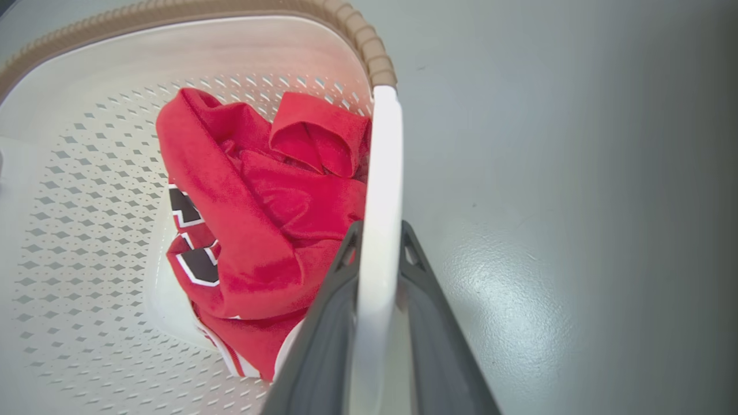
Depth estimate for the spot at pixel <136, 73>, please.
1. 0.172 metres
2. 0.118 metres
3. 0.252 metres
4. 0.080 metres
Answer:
1
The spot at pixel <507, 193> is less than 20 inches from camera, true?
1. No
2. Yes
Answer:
2
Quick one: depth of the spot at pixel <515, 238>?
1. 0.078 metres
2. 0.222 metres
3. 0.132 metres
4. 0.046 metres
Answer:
2
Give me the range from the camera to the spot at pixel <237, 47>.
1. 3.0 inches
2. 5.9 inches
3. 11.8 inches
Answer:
2
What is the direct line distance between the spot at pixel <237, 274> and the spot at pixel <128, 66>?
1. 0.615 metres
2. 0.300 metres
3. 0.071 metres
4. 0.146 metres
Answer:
4
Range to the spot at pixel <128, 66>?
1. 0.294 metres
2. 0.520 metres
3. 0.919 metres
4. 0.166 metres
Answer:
4
